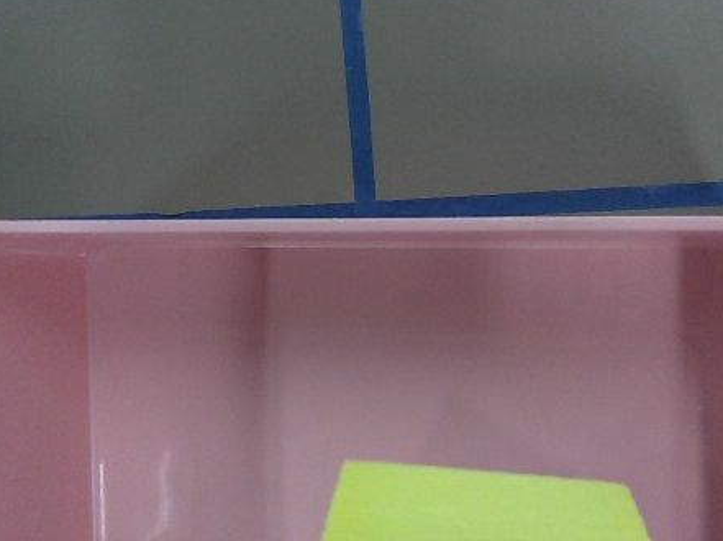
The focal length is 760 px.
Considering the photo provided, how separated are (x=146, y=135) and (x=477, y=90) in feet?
0.523

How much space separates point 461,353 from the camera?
0.333 m

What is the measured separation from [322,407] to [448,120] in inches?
5.60

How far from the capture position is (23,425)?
343 millimetres

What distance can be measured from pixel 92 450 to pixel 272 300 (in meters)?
0.121

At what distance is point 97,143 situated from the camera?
0.375 metres

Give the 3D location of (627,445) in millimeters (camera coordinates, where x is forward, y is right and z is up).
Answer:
(317, 113, -74)

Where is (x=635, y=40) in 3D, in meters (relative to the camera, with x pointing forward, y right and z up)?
(0.307, 0.115, 0.097)

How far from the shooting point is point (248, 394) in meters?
0.361

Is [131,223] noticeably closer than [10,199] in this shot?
Yes

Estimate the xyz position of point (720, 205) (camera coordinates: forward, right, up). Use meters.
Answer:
(0.302, 0.148, 0.027)

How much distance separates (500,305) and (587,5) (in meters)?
0.133

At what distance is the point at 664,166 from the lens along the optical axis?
1.009 feet

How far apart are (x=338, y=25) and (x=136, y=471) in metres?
0.233

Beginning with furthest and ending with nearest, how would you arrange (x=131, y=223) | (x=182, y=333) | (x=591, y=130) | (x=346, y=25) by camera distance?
(x=182, y=333)
(x=346, y=25)
(x=591, y=130)
(x=131, y=223)

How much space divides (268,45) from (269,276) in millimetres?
107

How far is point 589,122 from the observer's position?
314 millimetres

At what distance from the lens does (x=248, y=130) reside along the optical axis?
355mm

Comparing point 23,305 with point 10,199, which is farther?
point 10,199

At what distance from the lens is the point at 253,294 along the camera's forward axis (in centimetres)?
35.7

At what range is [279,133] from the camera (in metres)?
0.351

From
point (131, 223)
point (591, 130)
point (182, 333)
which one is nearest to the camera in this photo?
point (131, 223)

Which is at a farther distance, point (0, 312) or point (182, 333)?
point (182, 333)
